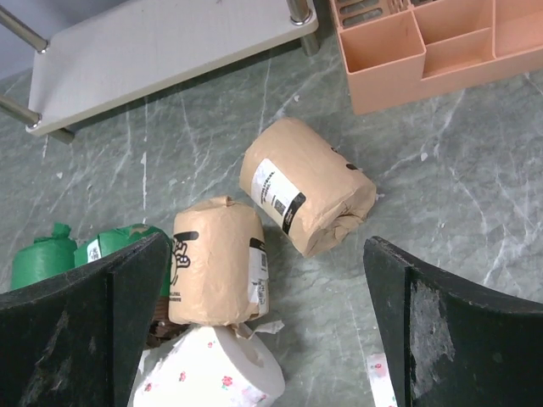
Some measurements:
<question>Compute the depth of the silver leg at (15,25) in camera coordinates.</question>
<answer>550 mm</answer>
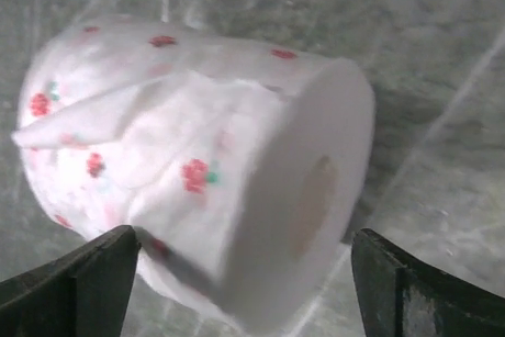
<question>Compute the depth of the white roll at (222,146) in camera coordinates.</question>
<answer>127 mm</answer>
